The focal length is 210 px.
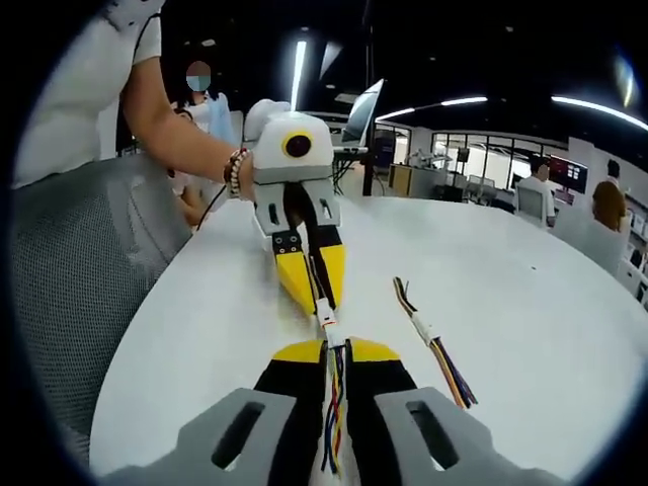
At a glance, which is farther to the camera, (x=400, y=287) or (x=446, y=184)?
(x=446, y=184)

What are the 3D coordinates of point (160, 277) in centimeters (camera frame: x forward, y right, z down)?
(19.8, -20.9, 3.8)

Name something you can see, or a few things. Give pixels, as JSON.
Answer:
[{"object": "spare joined cable", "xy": [429, 339]}, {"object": "white counter", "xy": [527, 304]}]

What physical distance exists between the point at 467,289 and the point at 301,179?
22.5 centimetres

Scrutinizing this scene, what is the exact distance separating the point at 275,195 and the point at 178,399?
18.7 cm

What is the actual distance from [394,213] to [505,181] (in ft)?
19.084

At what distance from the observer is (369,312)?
0.184 meters

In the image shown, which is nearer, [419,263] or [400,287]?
[400,287]

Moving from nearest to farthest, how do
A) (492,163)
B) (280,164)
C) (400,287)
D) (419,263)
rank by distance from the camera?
(280,164) < (400,287) < (419,263) < (492,163)

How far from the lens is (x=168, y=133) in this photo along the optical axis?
0.228 metres

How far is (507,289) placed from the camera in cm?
21.3

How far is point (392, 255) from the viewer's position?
290mm

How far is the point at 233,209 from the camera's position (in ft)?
1.549

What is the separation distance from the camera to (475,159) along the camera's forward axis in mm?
4632

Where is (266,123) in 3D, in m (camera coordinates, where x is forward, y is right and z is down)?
(0.161, -0.057, -0.111)

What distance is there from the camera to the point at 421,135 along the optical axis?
528.4 centimetres

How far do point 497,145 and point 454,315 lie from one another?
21.134 feet

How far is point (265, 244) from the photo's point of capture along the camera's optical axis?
0.553ft
